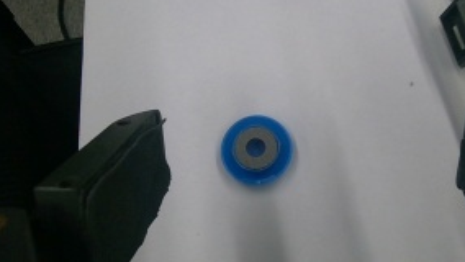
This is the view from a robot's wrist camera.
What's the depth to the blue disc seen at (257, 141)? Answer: 14.8cm
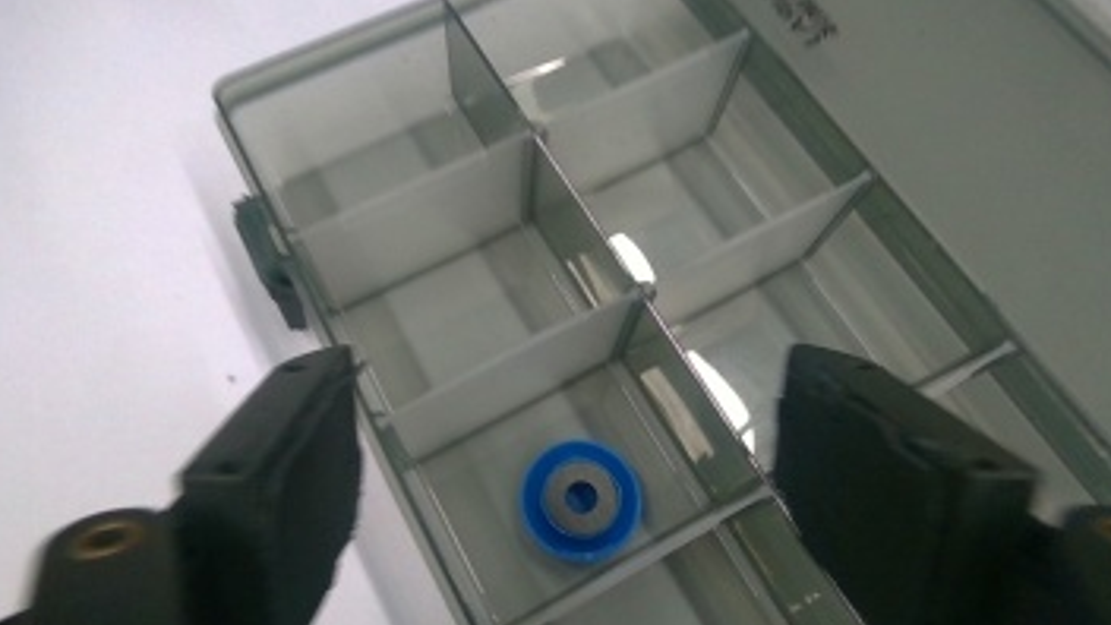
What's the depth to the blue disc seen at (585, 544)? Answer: 16.4cm
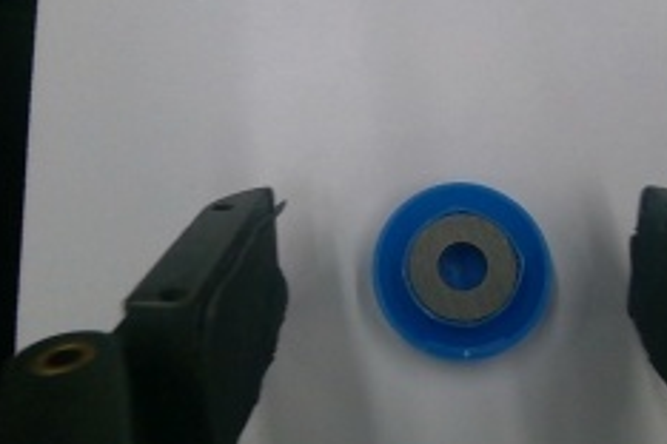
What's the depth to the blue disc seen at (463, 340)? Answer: 9.8cm
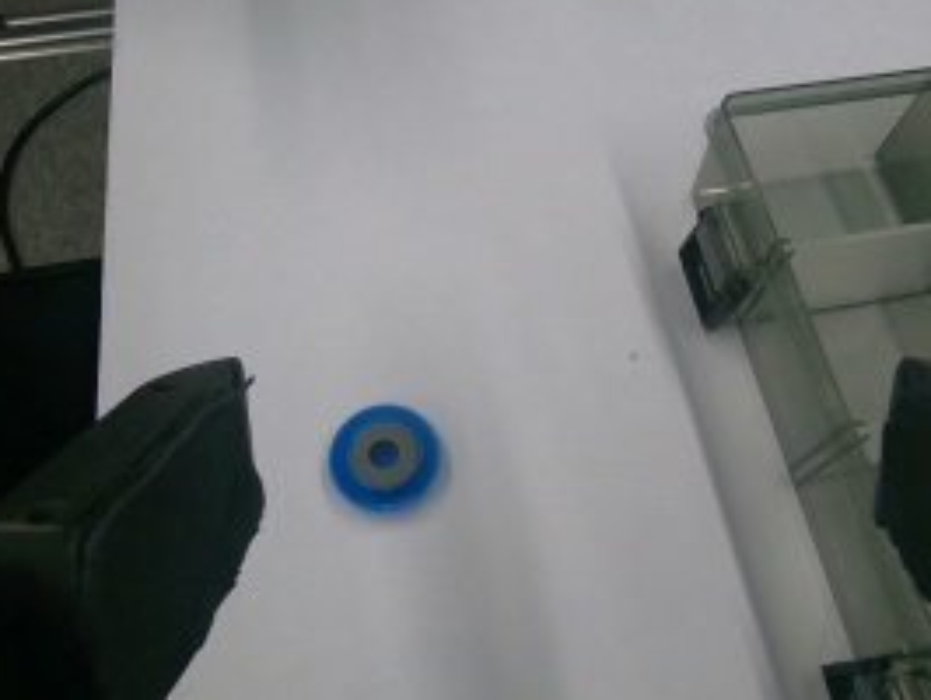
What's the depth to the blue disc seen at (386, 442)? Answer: 20.1cm
